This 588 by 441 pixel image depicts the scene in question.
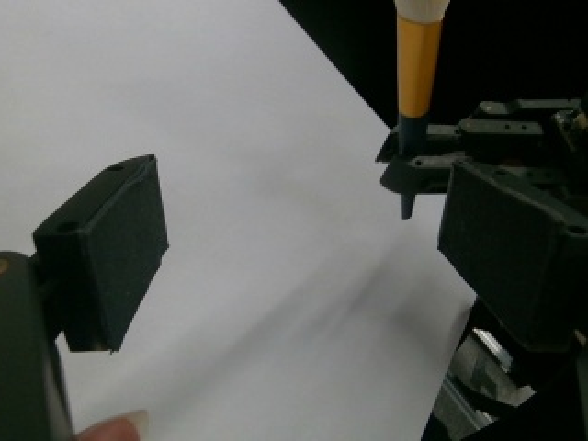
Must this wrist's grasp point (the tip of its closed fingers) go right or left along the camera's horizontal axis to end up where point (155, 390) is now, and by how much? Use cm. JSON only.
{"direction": "left", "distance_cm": 6.4}

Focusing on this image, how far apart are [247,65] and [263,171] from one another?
149mm

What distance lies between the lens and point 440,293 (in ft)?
1.238

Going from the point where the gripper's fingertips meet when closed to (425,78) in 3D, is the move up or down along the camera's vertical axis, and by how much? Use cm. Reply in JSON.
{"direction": "up", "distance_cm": 5.2}

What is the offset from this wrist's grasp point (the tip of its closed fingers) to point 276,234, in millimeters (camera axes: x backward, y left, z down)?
(-178, 14, 14)

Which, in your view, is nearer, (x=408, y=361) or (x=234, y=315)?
(x=234, y=315)

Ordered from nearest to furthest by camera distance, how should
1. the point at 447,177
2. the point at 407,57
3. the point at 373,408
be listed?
the point at 407,57 → the point at 447,177 → the point at 373,408

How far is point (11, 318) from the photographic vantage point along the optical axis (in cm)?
5.7

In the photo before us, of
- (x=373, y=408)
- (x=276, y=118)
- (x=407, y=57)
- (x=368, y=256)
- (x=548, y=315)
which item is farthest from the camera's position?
(x=276, y=118)

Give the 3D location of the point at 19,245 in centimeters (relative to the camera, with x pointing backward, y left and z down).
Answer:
(-17.7, 12.5, 1.1)

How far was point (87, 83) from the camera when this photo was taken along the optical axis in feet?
0.846

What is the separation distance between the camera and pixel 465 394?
52.83 inches

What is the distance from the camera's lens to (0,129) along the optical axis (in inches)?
7.97

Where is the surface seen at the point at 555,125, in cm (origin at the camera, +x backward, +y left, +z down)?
(-22.3, -14.4, -5.2)

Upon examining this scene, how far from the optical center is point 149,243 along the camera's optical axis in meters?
0.101

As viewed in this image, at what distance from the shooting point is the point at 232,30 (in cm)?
43.0

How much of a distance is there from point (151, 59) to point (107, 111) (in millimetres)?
82

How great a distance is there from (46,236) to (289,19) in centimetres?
57.0

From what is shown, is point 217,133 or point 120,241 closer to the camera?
point 120,241

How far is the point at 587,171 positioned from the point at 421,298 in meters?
0.181

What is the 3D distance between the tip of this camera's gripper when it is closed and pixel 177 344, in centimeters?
12.5

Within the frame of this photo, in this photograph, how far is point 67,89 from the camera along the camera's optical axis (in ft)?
0.803

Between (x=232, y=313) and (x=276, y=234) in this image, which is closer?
(x=232, y=313)

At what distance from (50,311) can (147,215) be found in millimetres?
34

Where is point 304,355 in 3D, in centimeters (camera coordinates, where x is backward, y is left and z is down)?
(-24.0, -0.6, 8.1)

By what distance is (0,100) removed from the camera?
21.2 cm
